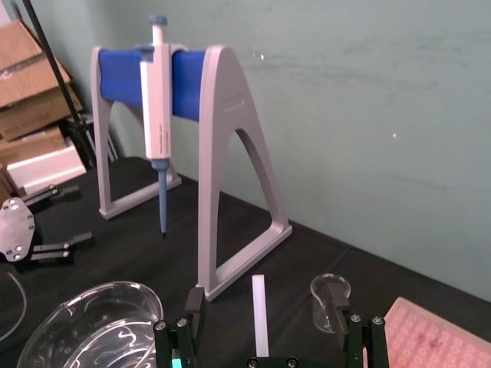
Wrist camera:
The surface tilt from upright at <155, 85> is 5 deg.
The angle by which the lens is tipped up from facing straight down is 60 deg.
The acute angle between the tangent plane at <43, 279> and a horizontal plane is 0 deg.
